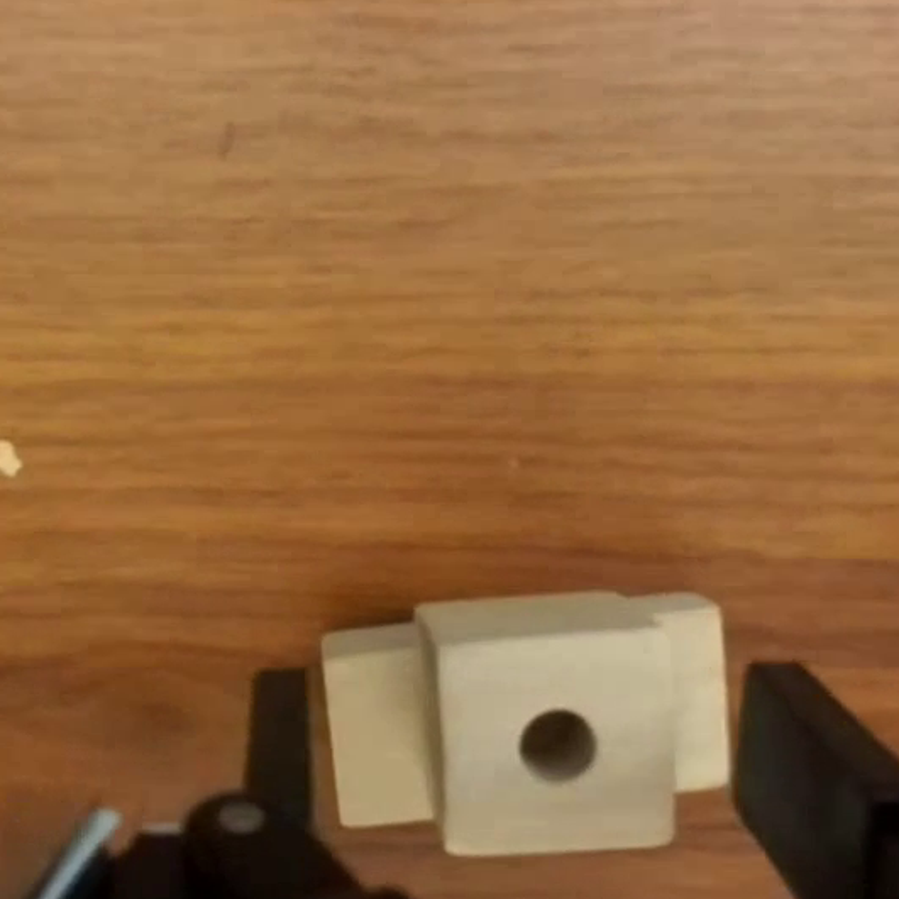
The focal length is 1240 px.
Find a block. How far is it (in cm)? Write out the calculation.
Location: (546, 664)
Opposite edges: (436, 732), (676, 715)
Size in pixels = sqrt((676 - 436)^2 + (732 - 715)^2) = 241 px
True size: about 3.2 cm
Distance from the camera = focal length * true size / size in pixels = 1240 * 3.2 / 241 = 16.5 cm
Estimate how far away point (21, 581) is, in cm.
20.5
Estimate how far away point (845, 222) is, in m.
0.19
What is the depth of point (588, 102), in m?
0.19
